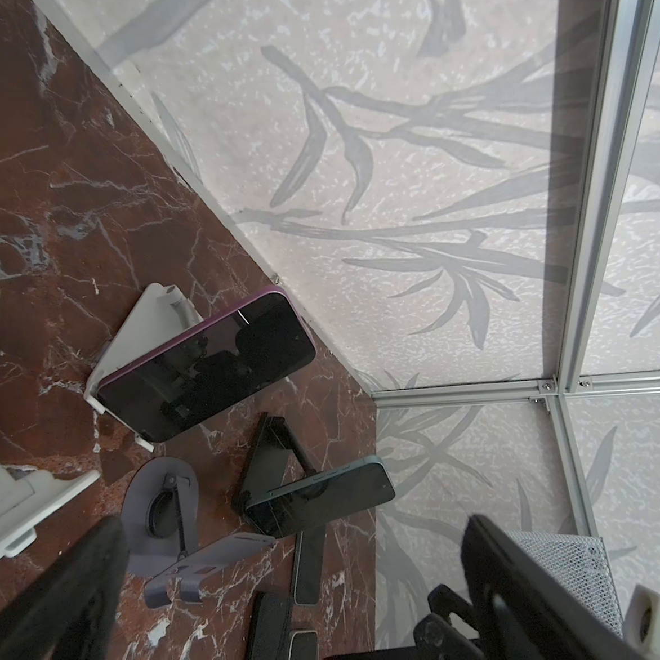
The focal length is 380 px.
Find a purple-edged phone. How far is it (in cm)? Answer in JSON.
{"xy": [249, 346], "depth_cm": 26.1}
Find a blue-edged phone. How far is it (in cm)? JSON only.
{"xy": [355, 487], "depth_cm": 37.7}
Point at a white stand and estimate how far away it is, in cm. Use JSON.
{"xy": [163, 316], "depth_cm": 33.3}
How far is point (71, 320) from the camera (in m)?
0.271
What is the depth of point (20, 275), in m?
0.245
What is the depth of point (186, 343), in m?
0.248
